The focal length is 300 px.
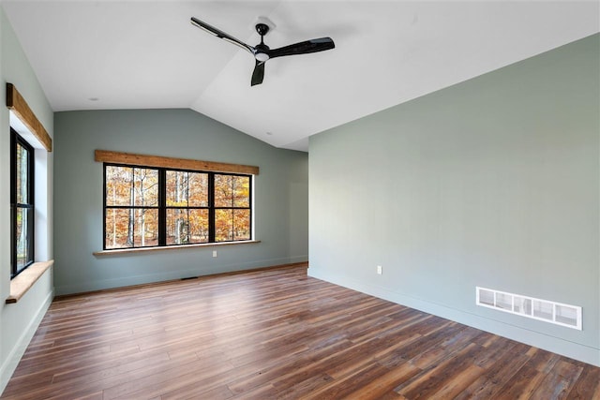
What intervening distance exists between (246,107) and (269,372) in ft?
12.7

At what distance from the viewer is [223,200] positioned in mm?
6043

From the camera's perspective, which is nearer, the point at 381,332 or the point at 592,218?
the point at 592,218

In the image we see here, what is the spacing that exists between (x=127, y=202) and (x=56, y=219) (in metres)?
0.95

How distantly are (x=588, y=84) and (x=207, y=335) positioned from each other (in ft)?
13.4

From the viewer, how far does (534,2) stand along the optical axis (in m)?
2.27

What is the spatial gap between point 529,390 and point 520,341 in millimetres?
880

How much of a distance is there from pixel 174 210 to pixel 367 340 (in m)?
4.04

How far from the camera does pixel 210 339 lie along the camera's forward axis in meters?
2.96

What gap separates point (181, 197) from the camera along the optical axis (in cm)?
555

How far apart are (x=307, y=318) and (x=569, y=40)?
3.62 meters

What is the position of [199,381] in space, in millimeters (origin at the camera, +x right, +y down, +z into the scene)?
(-744, 1343, 2250)

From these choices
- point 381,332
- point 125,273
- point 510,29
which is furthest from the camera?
point 125,273

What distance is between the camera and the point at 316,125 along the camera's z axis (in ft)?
17.0

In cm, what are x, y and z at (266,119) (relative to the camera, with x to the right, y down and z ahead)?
(-57, -138, 522)

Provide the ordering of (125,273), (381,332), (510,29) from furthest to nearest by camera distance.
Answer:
1. (125,273)
2. (381,332)
3. (510,29)

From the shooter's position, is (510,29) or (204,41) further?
(204,41)

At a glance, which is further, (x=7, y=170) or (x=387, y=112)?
(x=387, y=112)

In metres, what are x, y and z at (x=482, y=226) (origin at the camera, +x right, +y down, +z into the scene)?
(1.92, 0.28, 3.22)

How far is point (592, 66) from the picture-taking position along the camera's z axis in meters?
2.51

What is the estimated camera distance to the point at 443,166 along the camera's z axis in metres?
3.58

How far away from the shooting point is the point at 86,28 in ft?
8.44

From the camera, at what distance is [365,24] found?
278cm
